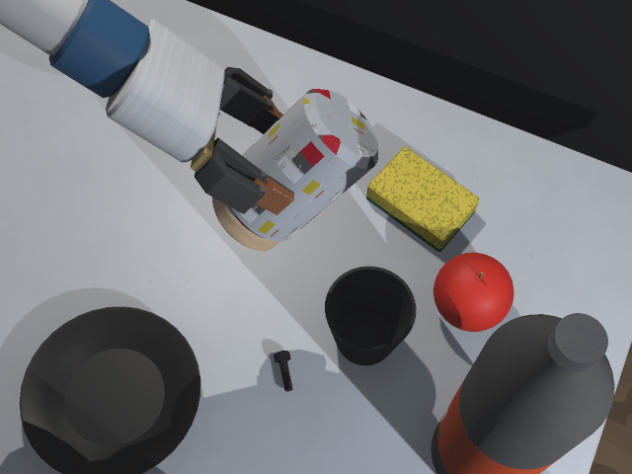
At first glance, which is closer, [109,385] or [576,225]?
[109,385]

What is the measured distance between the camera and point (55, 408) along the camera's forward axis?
30.06 inches

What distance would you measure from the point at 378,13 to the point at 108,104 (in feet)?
1.996

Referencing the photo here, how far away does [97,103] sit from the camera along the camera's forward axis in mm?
917

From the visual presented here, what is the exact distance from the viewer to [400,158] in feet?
2.810

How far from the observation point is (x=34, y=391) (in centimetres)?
76.0

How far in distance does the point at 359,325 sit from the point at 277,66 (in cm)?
31.6

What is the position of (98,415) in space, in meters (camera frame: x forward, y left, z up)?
(0.765, 0.197, -0.161)

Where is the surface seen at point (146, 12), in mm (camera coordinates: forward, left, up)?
(973, 194, 258)

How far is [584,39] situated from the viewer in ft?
3.188

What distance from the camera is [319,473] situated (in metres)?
0.748

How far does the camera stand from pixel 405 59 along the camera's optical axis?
3.760ft

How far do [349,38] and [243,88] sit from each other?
565mm

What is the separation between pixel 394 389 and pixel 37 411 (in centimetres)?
32.2

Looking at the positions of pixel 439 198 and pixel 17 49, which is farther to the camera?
pixel 17 49

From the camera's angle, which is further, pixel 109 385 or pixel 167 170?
pixel 167 170

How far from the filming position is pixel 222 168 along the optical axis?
0.556m

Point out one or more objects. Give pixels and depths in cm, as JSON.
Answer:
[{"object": "jar", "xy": [305, 166], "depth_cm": 58.9}, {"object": "cup", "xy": [369, 313], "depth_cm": 81.0}]
